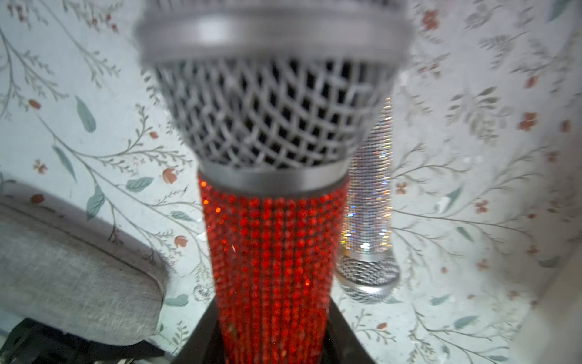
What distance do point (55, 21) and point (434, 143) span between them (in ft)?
1.008

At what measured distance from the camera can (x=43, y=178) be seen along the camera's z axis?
0.165 m

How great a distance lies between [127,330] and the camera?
0.170 meters

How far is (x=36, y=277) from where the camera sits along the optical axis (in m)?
0.152

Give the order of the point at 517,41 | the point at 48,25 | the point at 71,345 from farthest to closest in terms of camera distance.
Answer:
1. the point at 71,345
2. the point at 517,41
3. the point at 48,25

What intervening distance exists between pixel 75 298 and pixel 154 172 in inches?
4.20

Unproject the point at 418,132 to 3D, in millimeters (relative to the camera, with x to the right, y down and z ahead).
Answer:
(124, -39, 177)

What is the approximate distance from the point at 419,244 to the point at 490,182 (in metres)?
0.084

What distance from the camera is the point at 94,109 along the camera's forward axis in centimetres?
15.6

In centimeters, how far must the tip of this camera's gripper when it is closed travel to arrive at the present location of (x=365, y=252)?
9.5

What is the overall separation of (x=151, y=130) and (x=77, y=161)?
6.5 centimetres

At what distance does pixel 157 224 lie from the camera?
0.177 m

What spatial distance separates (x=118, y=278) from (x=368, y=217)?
0.204 metres

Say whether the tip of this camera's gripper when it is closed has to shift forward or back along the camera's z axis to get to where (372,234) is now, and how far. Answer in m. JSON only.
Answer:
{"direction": "forward", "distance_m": 0.062}

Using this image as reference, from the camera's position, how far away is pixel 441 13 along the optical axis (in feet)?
0.520

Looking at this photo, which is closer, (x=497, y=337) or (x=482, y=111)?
(x=482, y=111)

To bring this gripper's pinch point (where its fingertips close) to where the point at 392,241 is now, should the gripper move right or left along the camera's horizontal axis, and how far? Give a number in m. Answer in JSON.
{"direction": "right", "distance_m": 0.112}

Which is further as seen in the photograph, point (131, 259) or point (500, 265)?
point (500, 265)

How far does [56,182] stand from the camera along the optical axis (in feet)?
0.544

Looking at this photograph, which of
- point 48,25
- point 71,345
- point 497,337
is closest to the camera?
point 48,25

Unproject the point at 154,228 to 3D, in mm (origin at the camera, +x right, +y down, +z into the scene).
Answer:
(-107, 39, 178)

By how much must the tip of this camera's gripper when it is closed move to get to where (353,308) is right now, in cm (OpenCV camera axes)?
(7.9, 7.3, 11.4)

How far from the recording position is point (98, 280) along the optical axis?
0.526 ft

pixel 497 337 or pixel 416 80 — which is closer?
pixel 416 80

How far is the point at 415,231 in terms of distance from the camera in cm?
19.7

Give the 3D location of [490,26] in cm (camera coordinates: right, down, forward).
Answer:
(17.2, -11.5, 16.3)

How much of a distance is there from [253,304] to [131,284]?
17.4 centimetres
